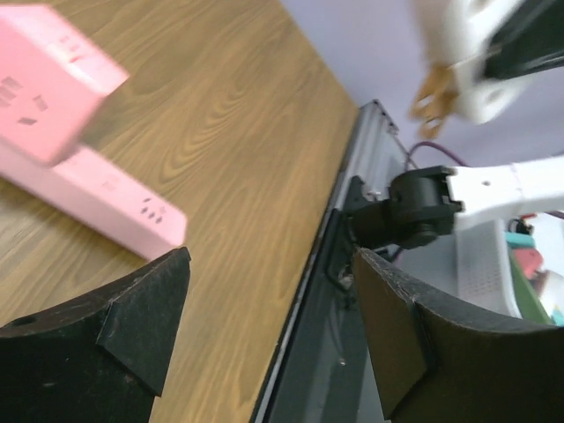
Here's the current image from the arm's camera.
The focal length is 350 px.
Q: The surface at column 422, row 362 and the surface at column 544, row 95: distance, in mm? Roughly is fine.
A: 718mm
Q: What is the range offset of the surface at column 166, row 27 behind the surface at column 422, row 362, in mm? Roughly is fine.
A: 291mm
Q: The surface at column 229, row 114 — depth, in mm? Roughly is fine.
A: 398mm
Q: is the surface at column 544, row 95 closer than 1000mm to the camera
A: yes
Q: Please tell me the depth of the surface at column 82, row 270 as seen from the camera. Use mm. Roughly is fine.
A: 242mm
